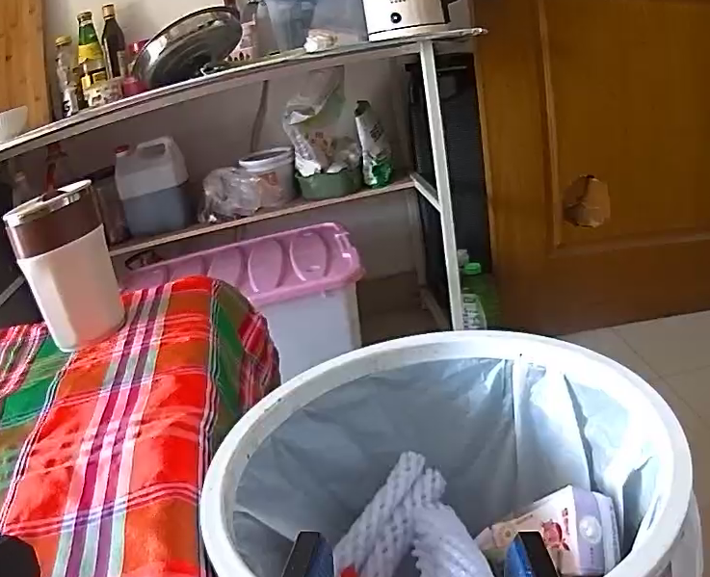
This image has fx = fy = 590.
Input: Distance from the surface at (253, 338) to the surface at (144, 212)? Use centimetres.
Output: 83.9cm.
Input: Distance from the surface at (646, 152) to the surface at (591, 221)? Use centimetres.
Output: 21.2cm.
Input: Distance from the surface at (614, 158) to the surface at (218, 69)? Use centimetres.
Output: 84.9cm.
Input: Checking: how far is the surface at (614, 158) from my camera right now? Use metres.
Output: 1.220m.
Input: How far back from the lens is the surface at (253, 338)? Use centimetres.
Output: 62.0cm.
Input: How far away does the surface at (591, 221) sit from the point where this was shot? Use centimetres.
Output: 126.8cm.
